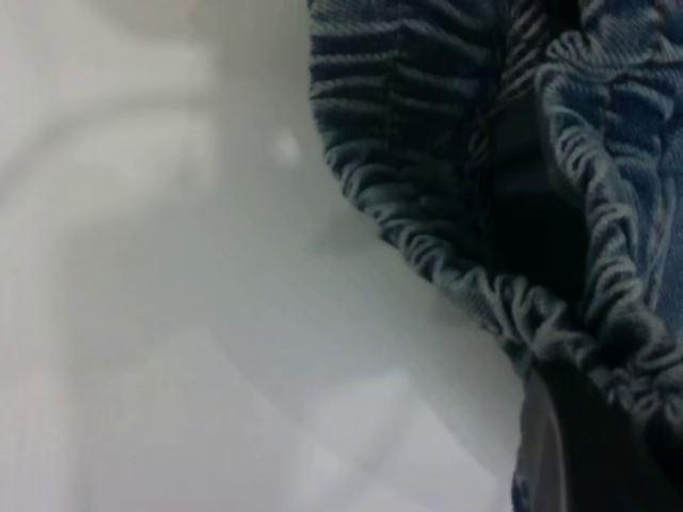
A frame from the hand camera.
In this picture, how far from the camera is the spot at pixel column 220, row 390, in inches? Roughly 10.4 inches from the viewpoint.
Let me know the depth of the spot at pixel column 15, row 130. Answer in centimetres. It's about 24.0 centimetres away.
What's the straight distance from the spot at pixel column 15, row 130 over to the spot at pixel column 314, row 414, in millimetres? 157 millimetres
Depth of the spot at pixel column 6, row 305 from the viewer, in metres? Approximately 0.250 metres.
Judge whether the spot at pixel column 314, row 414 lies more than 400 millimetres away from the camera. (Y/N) N
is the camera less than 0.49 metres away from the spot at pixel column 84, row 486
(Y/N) Y
